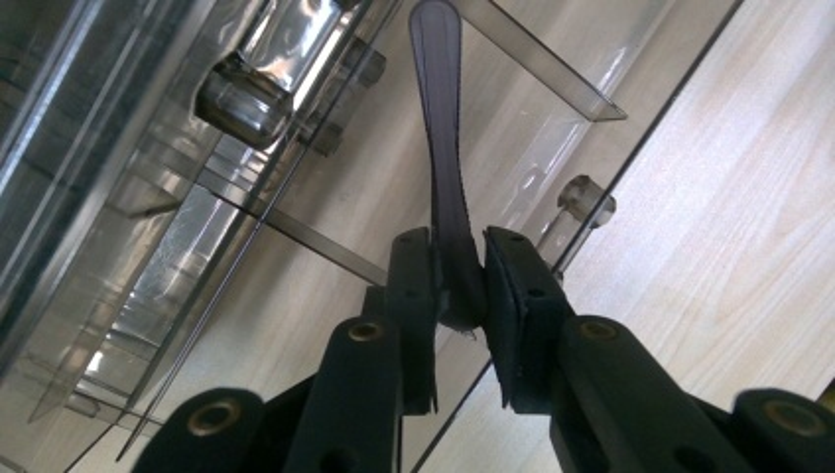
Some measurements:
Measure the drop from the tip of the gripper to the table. 4.9 cm.
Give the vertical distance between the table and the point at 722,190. 0.0 cm.
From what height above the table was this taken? 15.6 cm.
